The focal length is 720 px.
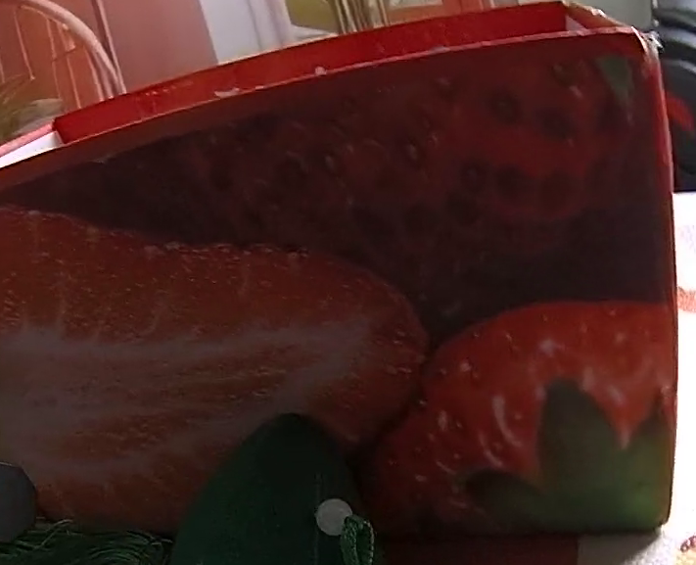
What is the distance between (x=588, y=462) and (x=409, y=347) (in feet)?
0.181

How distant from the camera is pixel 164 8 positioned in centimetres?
78.6

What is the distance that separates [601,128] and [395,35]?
24.0 centimetres

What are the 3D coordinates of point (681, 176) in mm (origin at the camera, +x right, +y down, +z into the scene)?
(502, -177, 1024)

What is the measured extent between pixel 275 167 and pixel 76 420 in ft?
0.345

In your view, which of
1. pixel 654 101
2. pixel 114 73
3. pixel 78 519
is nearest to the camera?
pixel 654 101

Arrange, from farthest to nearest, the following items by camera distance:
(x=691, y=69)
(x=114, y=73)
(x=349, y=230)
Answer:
(x=691, y=69) → (x=114, y=73) → (x=349, y=230)

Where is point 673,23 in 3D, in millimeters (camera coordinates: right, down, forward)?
(467, -392, 940)

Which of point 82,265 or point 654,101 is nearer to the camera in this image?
point 654,101

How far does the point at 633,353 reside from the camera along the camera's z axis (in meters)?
0.161

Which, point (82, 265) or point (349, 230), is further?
point (82, 265)

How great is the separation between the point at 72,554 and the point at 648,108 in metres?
0.216

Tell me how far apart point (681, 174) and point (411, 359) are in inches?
39.30

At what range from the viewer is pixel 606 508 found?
18.0cm

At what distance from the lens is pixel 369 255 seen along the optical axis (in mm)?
166

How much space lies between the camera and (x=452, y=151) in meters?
0.152

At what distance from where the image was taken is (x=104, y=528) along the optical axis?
0.755ft

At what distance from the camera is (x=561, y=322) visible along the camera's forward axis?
16.2 centimetres

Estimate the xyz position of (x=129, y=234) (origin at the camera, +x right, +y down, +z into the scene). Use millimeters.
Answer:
(-54, -13, 178)

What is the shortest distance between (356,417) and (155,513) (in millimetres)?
82

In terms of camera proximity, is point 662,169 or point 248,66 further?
point 248,66

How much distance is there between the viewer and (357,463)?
0.191 metres

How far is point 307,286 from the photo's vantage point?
17.3 centimetres
